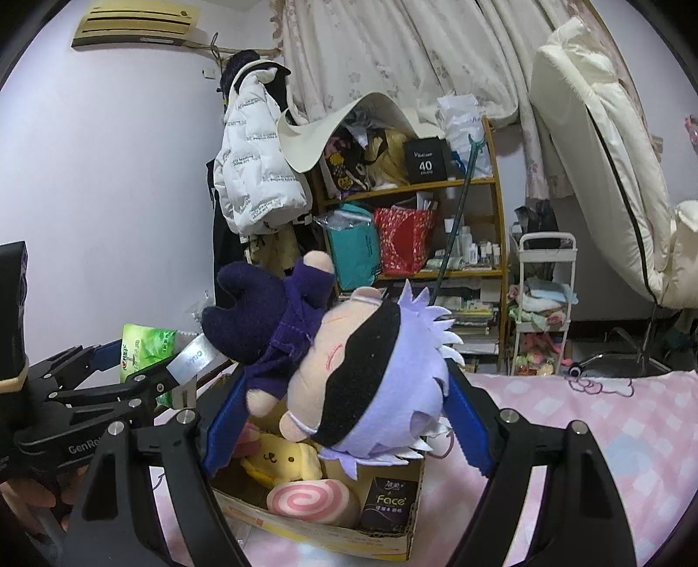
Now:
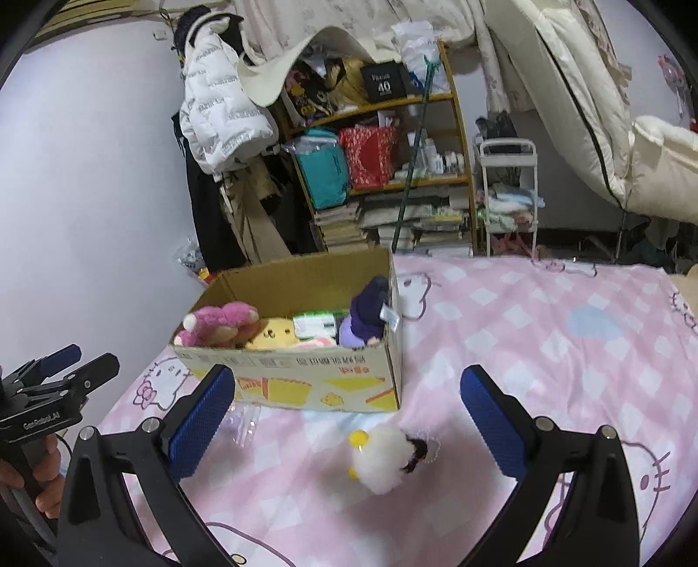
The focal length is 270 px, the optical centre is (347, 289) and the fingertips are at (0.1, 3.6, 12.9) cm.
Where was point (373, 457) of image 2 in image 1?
out of view
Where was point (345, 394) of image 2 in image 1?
[349, 549]
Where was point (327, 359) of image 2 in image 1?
[336, 534]
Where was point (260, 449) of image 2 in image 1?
out of view
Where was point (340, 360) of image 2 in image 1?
[352, 538]
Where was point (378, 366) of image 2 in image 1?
[394, 545]
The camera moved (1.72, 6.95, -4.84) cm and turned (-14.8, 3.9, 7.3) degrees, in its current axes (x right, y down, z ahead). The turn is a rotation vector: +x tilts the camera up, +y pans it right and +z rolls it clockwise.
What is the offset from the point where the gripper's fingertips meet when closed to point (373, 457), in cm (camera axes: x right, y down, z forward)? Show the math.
Same point in image 1: out of view, so can't triangulate
Depth ≈ 17.8 cm
Right of the camera ≈ 2.0 cm
Down from the camera ≈ 12.9 cm
From the fingertips = (right, down, depth) - fingertips = (2.0, 12.9, 17.8) - (0.1, 3.6, 12.9) = (1.9, 9.3, 4.9) cm
Would the fingertips close on that exact spot? no
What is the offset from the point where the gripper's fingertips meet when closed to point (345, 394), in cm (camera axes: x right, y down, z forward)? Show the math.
Same point in image 1: (349, 549)
Lens distortion: too large to triangulate
Depth ≈ 24.1 cm
Right of the camera ≈ -0.2 cm
Down from the camera ≈ 9.8 cm
From the fingertips = (right, down, depth) - fingertips = (-0.2, 9.8, 24.1) - (0.1, 3.6, 12.9) = (-0.3, 6.2, 11.2) cm
Would the fingertips close on that exact spot? no
